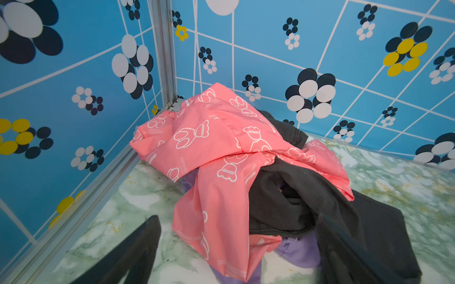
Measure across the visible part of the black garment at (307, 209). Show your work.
Real span ≈ 10.1 cm
Edge pixels: (305, 232), (311, 170)
Span in the image = √((311 - 305)² + (232 - 170)²) = 62 px
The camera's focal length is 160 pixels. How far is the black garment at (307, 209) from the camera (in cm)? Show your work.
Depth = focal length × real span / span in the image = 160 × 10.1 / 62 = 26.1 cm
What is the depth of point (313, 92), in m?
0.508
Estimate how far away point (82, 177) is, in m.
0.318
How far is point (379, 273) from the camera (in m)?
0.056
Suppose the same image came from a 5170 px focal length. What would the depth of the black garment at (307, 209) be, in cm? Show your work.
Depth = focal length × real span / span in the image = 5170 × 10.1 / 62 = 842.2 cm
